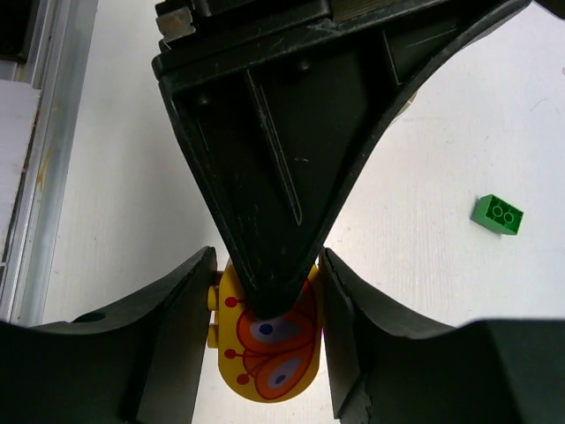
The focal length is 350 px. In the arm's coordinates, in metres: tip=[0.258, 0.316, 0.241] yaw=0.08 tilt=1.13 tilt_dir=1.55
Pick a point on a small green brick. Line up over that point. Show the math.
Small green brick: pixel (497, 215)
Going straight down, the gripper lands at: (268, 255)
Error right in the picture ≈ 0.310 m
Error up in the picture ≈ 0.082 m
Picture right, in the arm's axes = (cos(yaw), sin(yaw)) = (cos(0.08), sin(0.08)) = (0.997, 0.080)
Picture up, in the arm's axes = (-sin(yaw), cos(yaw)) = (-0.080, 0.997)
Move = error right × picture right + error up × picture up = 0.310 × (0.997, 0.080) + 0.082 × (-0.080, 0.997) = (0.303, 0.107) m
New position = tip + move = (0.258, 0.316) + (0.303, 0.107) = (0.561, 0.423) m
Distance to move = √(0.303² + 0.107²) = 0.321 m
Lined up to begin with (within 0.02 m)? 0.321 ≥ 0.02, so no
